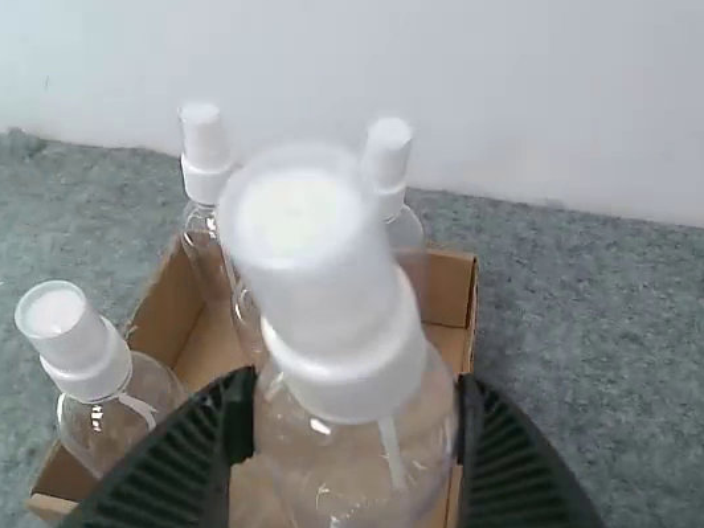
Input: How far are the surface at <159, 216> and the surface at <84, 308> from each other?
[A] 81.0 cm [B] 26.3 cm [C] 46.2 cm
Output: B
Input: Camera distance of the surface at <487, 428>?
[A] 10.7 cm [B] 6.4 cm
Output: A
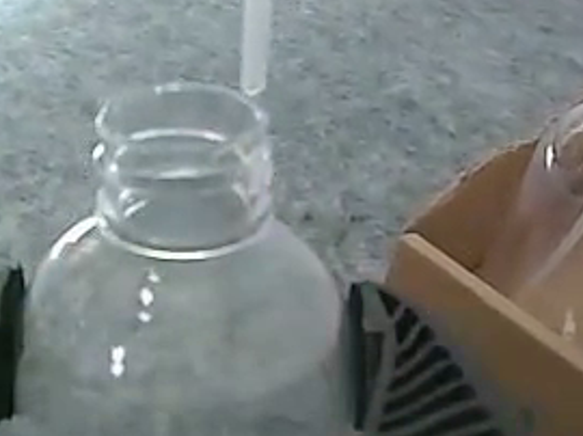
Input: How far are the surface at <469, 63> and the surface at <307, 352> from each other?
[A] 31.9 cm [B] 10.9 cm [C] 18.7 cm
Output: A
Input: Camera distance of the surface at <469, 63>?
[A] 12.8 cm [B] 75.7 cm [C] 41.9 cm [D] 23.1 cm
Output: C
